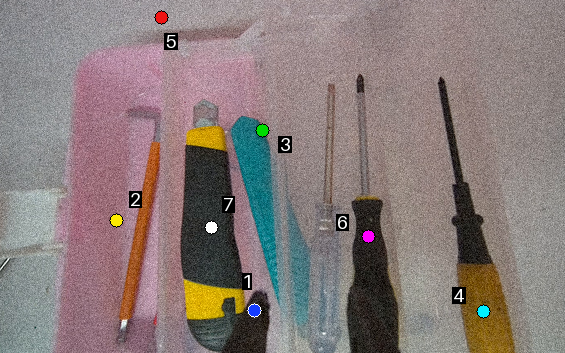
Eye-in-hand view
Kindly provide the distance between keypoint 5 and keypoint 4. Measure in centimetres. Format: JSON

{"estimate_cm": 39.1}

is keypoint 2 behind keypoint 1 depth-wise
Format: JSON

{"estimate": true}

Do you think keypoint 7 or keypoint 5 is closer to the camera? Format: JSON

{"estimate": "keypoint 7"}

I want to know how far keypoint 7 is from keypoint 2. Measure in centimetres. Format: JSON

{"estimate_cm": 14.9}

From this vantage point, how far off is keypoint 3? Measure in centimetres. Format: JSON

{"estimate_cm": 21.1}

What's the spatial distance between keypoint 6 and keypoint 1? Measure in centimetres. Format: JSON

{"estimate_cm": 8.8}

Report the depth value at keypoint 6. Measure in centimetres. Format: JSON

{"estimate_cm": 15.4}

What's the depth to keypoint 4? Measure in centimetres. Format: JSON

{"estimate_cm": 14.3}

